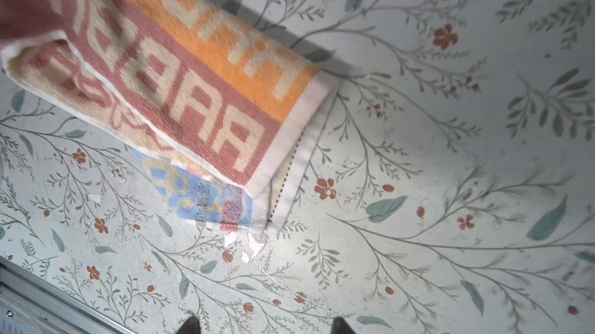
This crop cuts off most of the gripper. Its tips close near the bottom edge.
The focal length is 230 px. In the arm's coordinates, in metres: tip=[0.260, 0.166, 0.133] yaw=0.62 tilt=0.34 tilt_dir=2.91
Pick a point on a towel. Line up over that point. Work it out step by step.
Towel: at (156, 66)
Spot straight below the gripper: (295, 224)
Gap right in the image: about -0.107 m
Gap up in the image: about 0.123 m
Image right, in the arm's axes = (cos(yaw), sin(yaw)) = (cos(0.62), sin(0.62)) = (0.814, 0.581)
Image up, in the arm's axes = (-sin(yaw), cos(yaw)) = (-0.581, 0.814)
Move = gap right * image right + gap up * image up = -0.107 * (0.814, 0.581) + 0.123 * (-0.581, 0.814) = (-0.159, 0.038) m
Goal = tip + move = (0.260, 0.166) + (-0.159, 0.038) = (0.101, 0.204) m
Length of the move = sqrt((-0.159)^2 + 0.038^2) = 0.163 m
Lined up already (within 0.02 m)? 0.163 >= 0.02, so no
